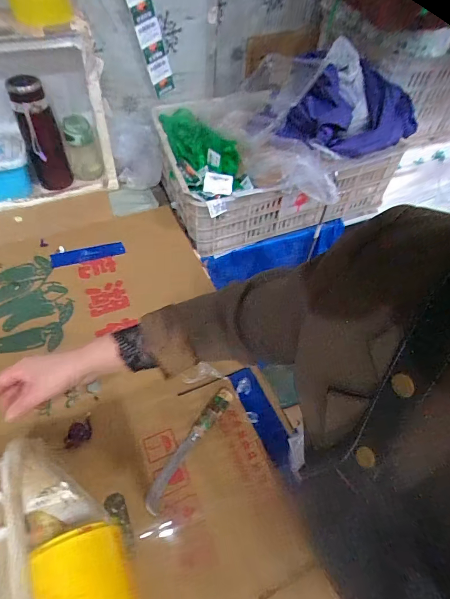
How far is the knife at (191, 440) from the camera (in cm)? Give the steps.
Opposite edges: (228, 388), (147, 510)
Physical size across the line of sight ≈ 22.8 cm
Apparent size = √((228 - 147)² + (510 - 388)²) = 146 px
Focal length ≈ 360 px
Depth = focal length · physical size / apparent size = 360 · 22.8 / 146 = 56.2 cm
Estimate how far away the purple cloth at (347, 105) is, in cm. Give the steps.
Opposite edges: (303, 93), (415, 133)
Physical size across the line of sight ≈ 28.6 cm
Apparent size = √((415 - 303)² + (133 - 93)²) = 119 px
Depth = focal length · physical size / apparent size = 360 · 28.6 / 119 = 86.5 cm
